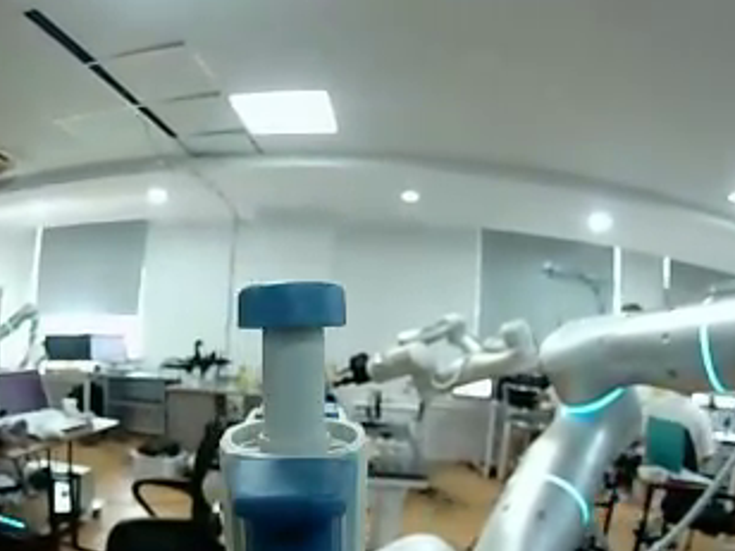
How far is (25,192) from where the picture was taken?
377.0cm

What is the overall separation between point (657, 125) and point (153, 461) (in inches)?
160.91

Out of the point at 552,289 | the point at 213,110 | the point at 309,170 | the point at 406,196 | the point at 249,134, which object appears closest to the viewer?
the point at 213,110

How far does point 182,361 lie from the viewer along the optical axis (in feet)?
13.875

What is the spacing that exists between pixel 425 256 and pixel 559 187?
71.85 inches

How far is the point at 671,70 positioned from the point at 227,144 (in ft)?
9.676

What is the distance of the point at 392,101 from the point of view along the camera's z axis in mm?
2950

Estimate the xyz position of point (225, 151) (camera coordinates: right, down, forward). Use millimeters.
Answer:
(-1045, -992, 3736)

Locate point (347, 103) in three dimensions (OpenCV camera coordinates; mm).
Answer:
(-94, -1064, 2998)

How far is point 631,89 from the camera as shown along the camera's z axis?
234.1cm

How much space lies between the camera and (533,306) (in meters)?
5.226

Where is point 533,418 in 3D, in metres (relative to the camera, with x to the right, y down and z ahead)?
(1.369, 1.091, 3.849)

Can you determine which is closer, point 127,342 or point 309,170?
point 309,170

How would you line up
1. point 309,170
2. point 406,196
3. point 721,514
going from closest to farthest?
point 721,514 → point 309,170 → point 406,196

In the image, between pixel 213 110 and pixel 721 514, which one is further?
pixel 213 110

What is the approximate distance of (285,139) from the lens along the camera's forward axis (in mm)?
3577

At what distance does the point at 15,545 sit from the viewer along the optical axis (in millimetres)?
1786

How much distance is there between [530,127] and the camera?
120.76 inches

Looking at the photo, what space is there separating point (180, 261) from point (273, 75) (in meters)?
3.047

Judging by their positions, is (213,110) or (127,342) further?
(127,342)

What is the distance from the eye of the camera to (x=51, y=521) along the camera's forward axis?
6.667ft

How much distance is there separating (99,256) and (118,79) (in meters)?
3.040

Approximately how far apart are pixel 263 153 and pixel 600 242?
3652 mm
